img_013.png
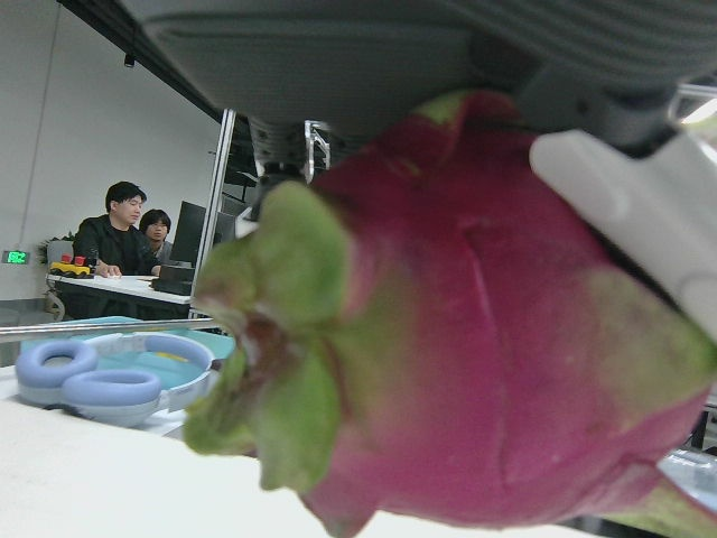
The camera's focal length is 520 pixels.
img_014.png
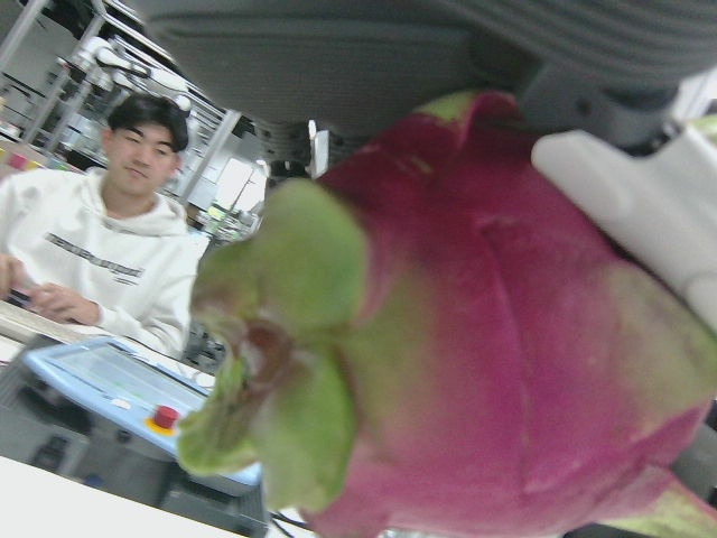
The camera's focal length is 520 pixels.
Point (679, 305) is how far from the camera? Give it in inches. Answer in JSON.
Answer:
{"estimate_in": 3.1}
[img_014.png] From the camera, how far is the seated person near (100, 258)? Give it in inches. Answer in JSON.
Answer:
{"estimate_in": 44.1}
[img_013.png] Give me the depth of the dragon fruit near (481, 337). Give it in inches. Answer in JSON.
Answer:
{"estimate_in": 2.8}
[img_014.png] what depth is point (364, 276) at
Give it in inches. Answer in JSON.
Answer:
{"estimate_in": 3.0}
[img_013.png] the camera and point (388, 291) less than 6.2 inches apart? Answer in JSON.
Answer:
{"estimate": true}
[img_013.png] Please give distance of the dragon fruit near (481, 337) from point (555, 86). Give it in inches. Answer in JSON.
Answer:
{"estimate_in": 1.4}
